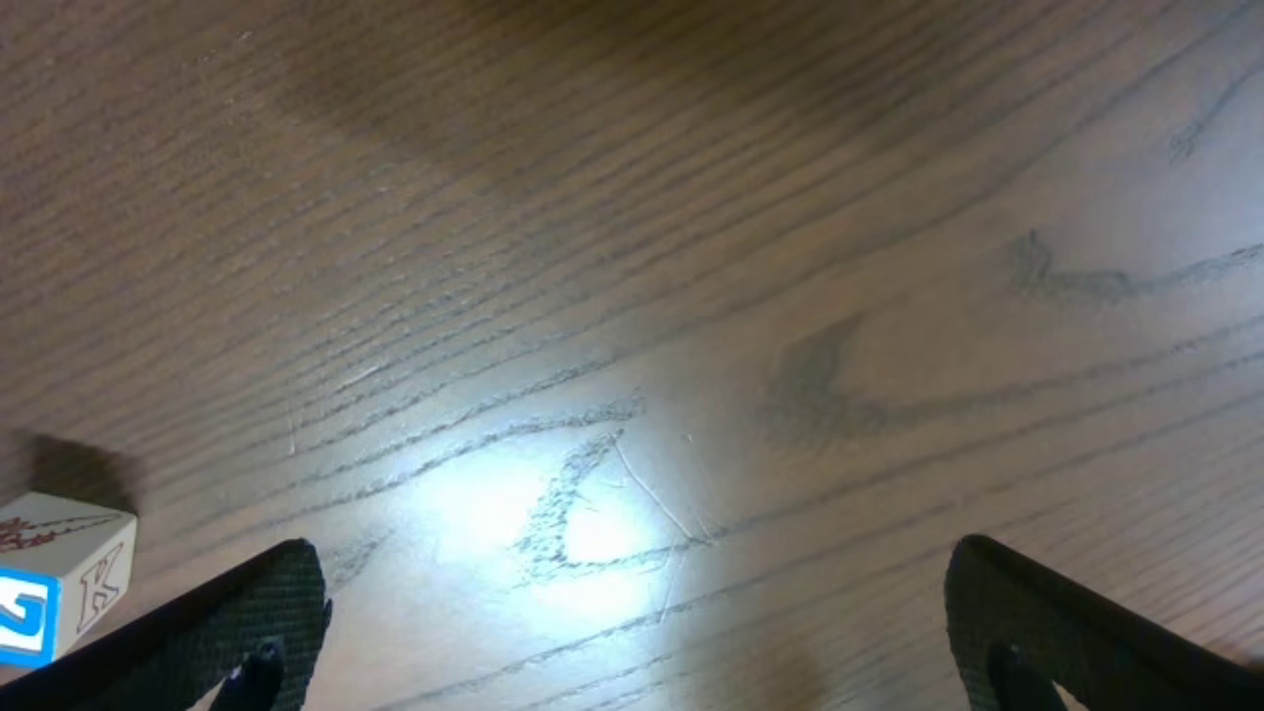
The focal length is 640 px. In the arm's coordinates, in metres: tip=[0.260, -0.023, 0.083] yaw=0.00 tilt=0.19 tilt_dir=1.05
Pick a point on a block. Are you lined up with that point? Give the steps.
Block: pixel (68, 540)
Spot straight below the gripper: (596, 386)
Error right in the image ≈ -0.143 m
Error up in the image ≈ -0.035 m
Image right, in the arm's axes = (cos(yaw), sin(yaw)) = (cos(0.00), sin(0.00)) = (1.000, 0.000)
Image up, in the arm's axes = (-sin(yaw), cos(yaw)) = (0.000, 1.000)
Move = error right × image right + error up × image up = -0.143 × (1.000, 0.000) + (-0.035) × (0.000, 1.000) = (-0.143, -0.035) m
Goal = tip + move = (0.260, -0.023) + (-0.143, -0.035) = (0.117, -0.058) m
Length of the move = √((-0.143)² + (-0.035)²) = 0.147 m
Lined up (within 0.02 m)? 0.147 ≥ 0.02, so no
